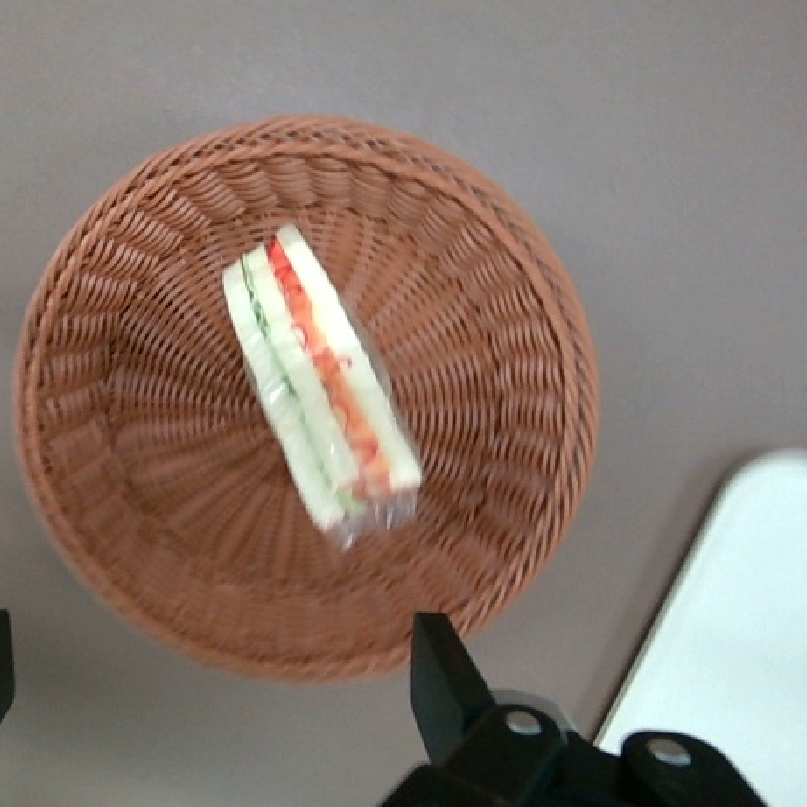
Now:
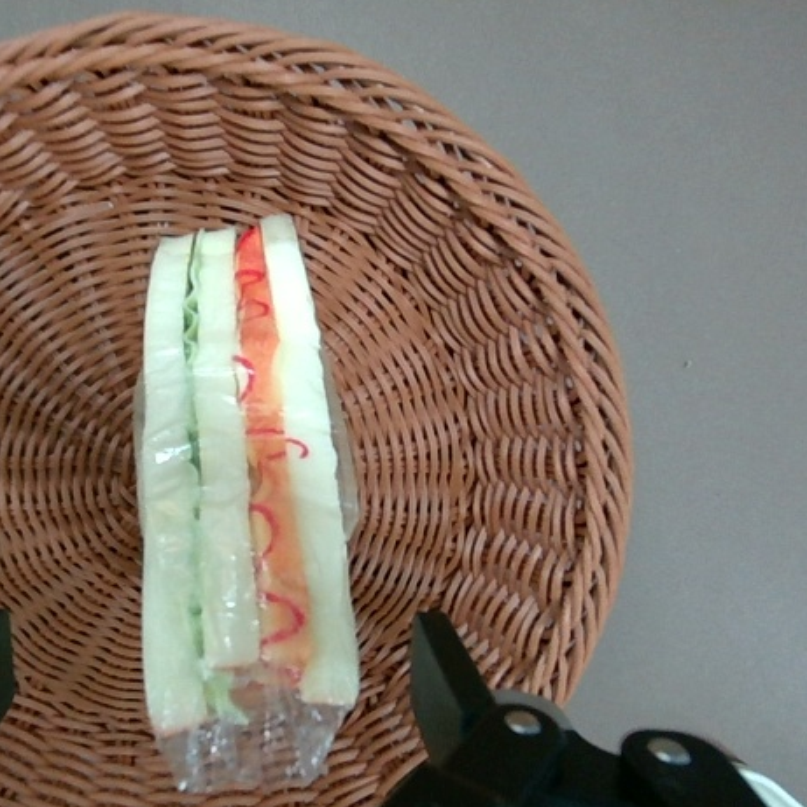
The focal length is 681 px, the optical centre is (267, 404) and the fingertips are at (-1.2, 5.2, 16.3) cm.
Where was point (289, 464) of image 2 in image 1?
[343, 373]
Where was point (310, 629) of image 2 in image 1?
[383, 452]
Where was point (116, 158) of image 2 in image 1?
[175, 232]
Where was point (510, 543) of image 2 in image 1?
[524, 366]
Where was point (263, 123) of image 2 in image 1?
[252, 176]
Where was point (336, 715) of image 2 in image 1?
[413, 490]
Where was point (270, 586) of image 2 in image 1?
[354, 439]
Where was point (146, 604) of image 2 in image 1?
[291, 471]
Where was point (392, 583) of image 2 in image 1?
[460, 423]
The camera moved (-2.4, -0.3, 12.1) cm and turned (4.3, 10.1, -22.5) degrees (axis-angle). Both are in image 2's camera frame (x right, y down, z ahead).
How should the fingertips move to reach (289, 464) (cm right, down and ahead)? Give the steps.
In image 1: (343, 373)
Lens distortion: small
Corrected for the turn = (343, 373) rotated by (-4.3, -10.1, 22.5) degrees = (222, 431)
Shift in x = 222 - 289 = -67 px
Pixels from centre = 222 - 267 = -45 px
Depth = (focal length * move right - pixels from centre * move ahead) / shift = (681 * (-2.4) - (-45) * 12.1) / (-67) = (-1634.4 - (-544.5)) / (-67) = -1089.9 / (-67) = 16.3 cm
Right of the camera = (x - centre x) * depth / focal length = (289 - 267) * 16.3 / 681 = 0.5 cm
Down from the camera = (y - centre y) * depth / focal length = (464 - 404) * 16.3 / 681 = 1.4 cm
Offset = (right, down, depth) - fingertips = (0.5, 1.4, 16.3) - (-1.2, 5.2, 16.3) = (1.7, -3.8, 0.0) cm
Between the fingers? no
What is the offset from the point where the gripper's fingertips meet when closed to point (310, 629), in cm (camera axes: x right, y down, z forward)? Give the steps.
In image 1: (383, 452)
Lens distortion: small
Corrected for the turn = (383, 452) rotated by (-4.3, -10.1, 22.5) degrees = (228, 519)
Shift in y = 519 - 629 = -110 px
Pixels from centre = 519 - 404 = 115 px
Depth = (focal length * move down - pixels from centre * move ahead) / shift = (681 * (-0.3) - 115 * 12.1) / (-110) = (-204.3 - 1391.5) / (-110) = -1595.8 / (-110) = 14.5 cm
Right of the camera = (x - centre x) * depth / focal length = (310 - 267) * 14.5 / 681 = 0.9 cm
Down from the camera = (y - centre y) * depth / focal length = (629 - 404) * 14.5 / 681 = 4.8 cm
Offset = (right, down, depth) - fingertips = (0.9, 4.8, 14.5) - (-1.2, 5.2, 16.3) = (2.1, -0.4, -1.8) cm
Between the fingers? maybe
